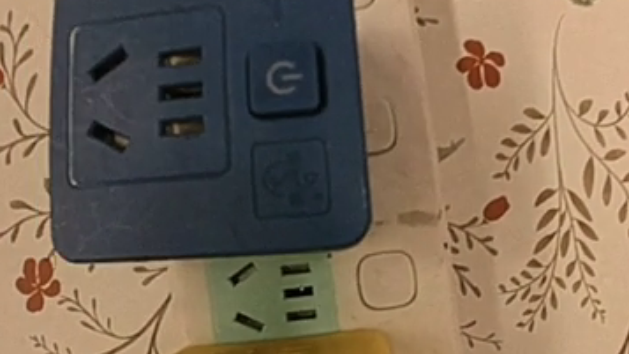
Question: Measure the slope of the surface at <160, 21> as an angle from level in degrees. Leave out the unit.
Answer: 3

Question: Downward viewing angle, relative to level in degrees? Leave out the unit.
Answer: 84

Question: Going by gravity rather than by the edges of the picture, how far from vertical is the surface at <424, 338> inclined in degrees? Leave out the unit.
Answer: 90

